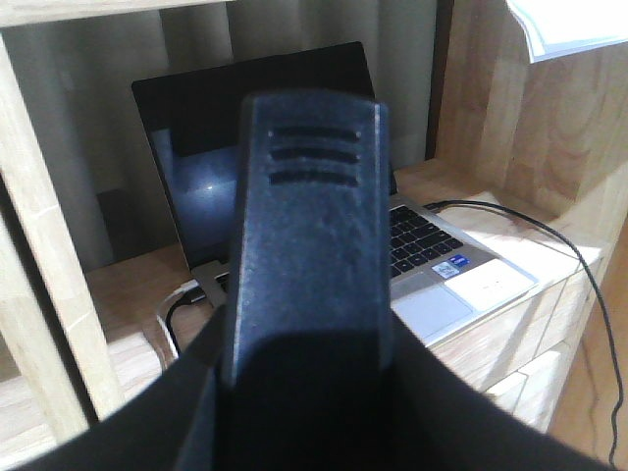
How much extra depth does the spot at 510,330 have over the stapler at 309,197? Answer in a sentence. Relative to the camera, the spot at 510,330 is deeper than the stapler at 309,197 by 46.1cm.
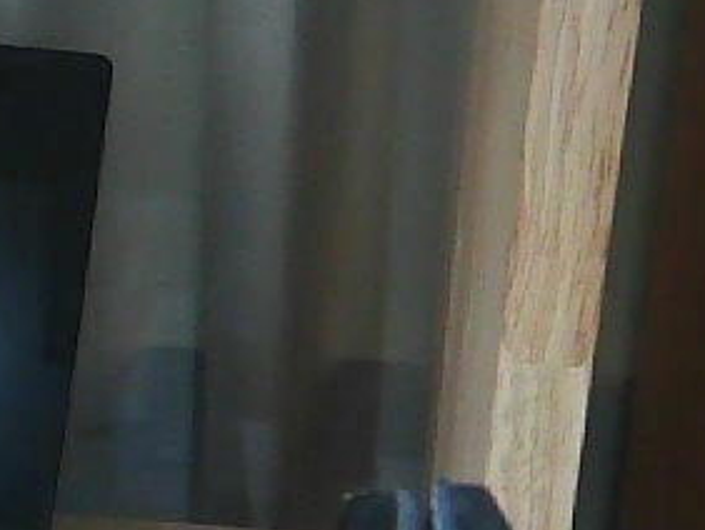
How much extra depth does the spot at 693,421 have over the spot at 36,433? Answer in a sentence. Relative to the camera, the spot at 693,421 is deeper than the spot at 36,433 by 10.0cm.
